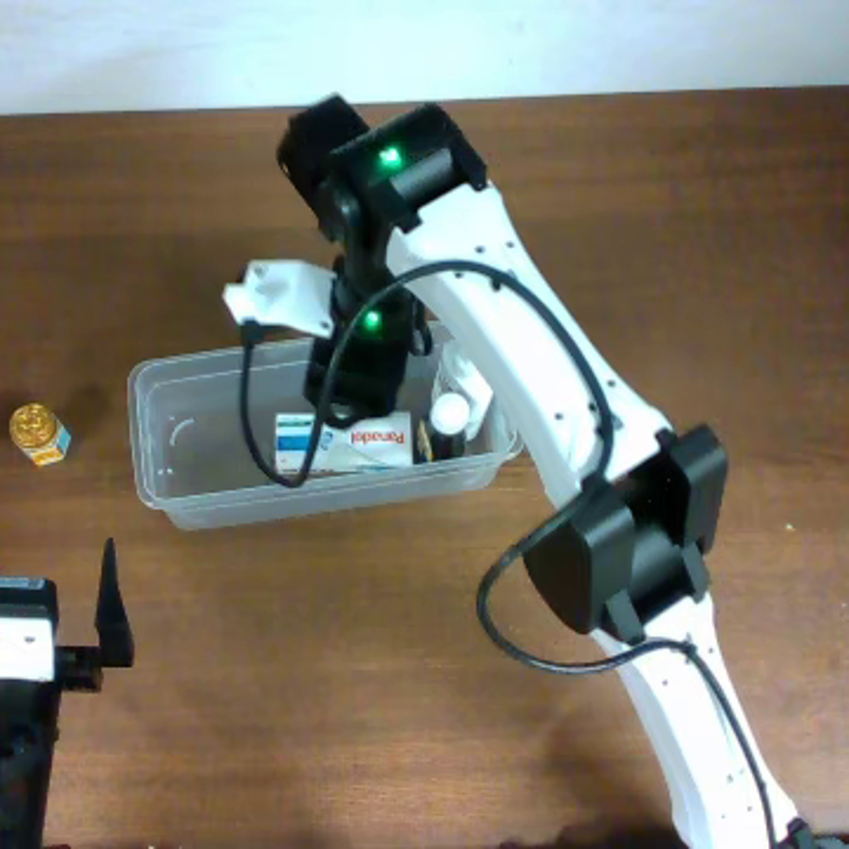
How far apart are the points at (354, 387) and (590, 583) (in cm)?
24.8
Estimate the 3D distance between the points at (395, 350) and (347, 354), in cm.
3.4
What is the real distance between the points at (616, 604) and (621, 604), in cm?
0.3
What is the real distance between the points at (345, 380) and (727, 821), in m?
0.372
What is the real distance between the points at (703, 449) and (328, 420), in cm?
32.2
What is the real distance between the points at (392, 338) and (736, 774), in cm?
34.9
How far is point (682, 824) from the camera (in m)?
0.693
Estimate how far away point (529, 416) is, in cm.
57.5
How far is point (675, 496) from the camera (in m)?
0.607
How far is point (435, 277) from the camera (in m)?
0.583
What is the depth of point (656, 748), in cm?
67.5
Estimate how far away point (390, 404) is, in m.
0.755
